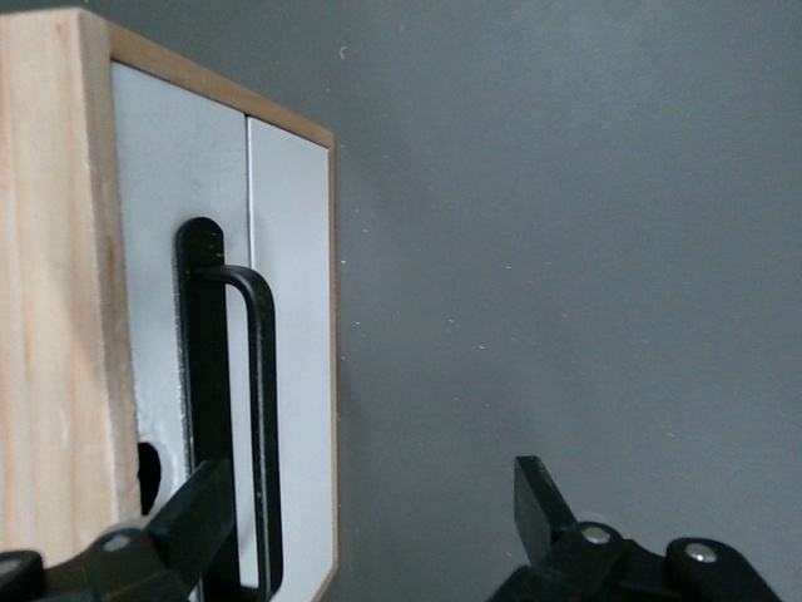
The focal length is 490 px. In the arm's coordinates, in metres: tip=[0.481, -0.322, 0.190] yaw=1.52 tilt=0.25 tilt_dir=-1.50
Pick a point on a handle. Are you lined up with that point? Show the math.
Handle: pixel (202, 266)
Going straight down, the gripper lands at: (458, 359)
Error right in the image: about -0.088 m
Error up in the image: about 0.075 m
Image right, in the arm's axes = (cos(yaw), sin(yaw)) = (cos(1.52), sin(1.52)) = (0.051, 0.999)
Image up, in the arm's axes = (-sin(yaw), cos(yaw)) = (-0.999, 0.051)
Move = error right * image right + error up * image up = -0.088 * (0.051, 0.999) + 0.075 * (-0.999, 0.051) = (-0.079, -0.084) m
Goal = tip + move = (0.481, -0.322) + (-0.079, -0.084) = (0.402, -0.406) m
Distance to move = sqrt((-0.079)^2 + (-0.084)^2) = 0.115 m
Lined up (within 0.02 m)? 0.115 >= 0.02, so no
